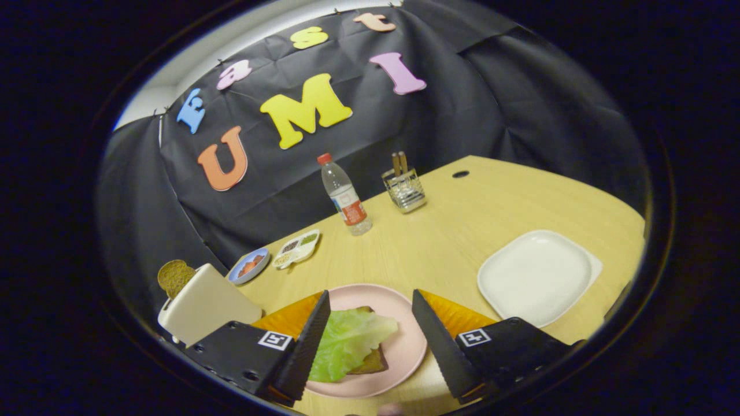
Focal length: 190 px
the depth at the pink plate at pixel x=399, y=346?
(A) 39.9 cm (B) 14.2 cm (C) 23.9 cm (D) 8.5 cm
Answer: B
The pale wooden table at pixel x=439, y=242 — depth?
(A) 17.5 cm (B) 31.1 cm (C) 55.3 cm
Answer: B
Estimate depth: the spot at x=343, y=306.
(A) 12.1 cm (B) 45.7 cm (C) 6.2 cm (D) 23.5 cm
Answer: D
For this image, determine the depth of the spot at x=347, y=197.
(A) 42.6 cm (B) 26.2 cm
Answer: A
